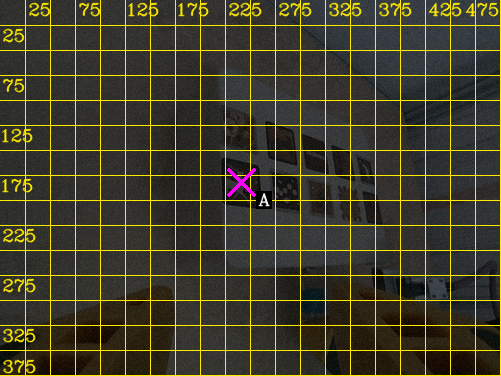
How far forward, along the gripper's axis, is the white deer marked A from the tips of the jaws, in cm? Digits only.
15.7
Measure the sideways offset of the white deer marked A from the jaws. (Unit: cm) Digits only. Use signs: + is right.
-0.7
